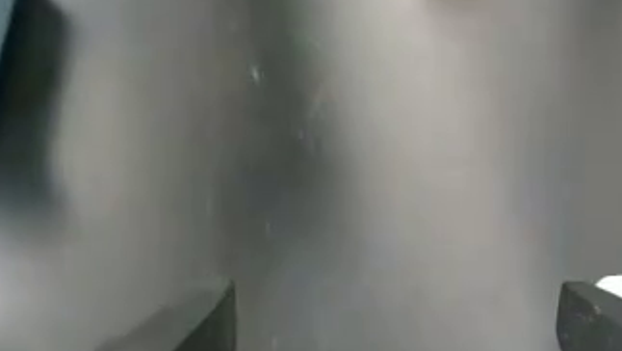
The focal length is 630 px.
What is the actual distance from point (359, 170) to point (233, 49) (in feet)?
0.399

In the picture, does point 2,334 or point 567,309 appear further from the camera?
point 2,334

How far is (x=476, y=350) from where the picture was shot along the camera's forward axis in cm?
28.5

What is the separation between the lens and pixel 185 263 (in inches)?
13.44

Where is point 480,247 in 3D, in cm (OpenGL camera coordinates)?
(8.5, -3.6, -30.6)

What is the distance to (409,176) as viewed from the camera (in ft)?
1.091

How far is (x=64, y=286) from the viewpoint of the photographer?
13.90 inches

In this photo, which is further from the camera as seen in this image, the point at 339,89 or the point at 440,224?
the point at 339,89

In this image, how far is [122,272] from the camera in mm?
348

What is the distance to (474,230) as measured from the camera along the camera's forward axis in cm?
31.0

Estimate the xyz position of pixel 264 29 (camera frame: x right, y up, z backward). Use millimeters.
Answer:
(-29, 92, -400)

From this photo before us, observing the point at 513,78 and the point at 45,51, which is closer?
the point at 513,78

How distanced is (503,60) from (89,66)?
0.265 m

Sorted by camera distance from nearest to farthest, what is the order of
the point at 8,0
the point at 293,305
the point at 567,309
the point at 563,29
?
the point at 567,309 < the point at 293,305 < the point at 563,29 < the point at 8,0

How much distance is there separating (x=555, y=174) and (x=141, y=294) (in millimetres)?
227

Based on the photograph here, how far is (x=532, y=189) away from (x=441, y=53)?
0.100 m

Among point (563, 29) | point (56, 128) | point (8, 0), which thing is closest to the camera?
point (563, 29)

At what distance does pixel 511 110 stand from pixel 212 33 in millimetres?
195

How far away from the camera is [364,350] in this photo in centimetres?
29.7

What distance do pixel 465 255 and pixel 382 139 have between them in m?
0.081

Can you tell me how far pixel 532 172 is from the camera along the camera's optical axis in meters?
0.316

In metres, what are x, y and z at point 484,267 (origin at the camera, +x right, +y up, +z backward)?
(0.085, -0.045, -0.301)

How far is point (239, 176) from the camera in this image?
0.357m
